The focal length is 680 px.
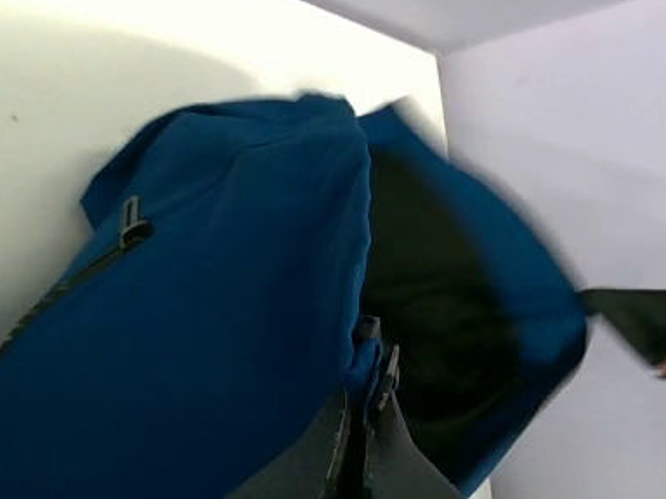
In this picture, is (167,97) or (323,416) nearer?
(323,416)

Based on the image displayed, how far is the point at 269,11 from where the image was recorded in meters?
0.657

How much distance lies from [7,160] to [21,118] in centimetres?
2.9

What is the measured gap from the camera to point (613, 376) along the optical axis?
846 mm

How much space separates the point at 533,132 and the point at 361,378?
80.7 cm

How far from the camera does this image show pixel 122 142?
498mm

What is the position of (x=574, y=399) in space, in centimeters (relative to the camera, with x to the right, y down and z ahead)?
(32.6, 20.2, 87.7)

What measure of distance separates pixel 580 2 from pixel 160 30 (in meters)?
0.493

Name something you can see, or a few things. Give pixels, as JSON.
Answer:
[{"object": "jacket", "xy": [221, 330]}]

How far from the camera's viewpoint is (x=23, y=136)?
440mm

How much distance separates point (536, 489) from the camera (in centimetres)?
91.8

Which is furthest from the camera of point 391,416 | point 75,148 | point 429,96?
point 429,96

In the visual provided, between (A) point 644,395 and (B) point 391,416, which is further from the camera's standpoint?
(A) point 644,395

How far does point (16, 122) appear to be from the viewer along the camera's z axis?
1.434ft

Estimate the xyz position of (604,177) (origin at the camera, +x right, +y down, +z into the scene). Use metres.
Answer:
(0.339, -0.090, 0.832)

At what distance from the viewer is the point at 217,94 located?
0.584 m

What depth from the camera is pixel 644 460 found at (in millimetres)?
831

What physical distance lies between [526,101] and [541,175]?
9.8cm
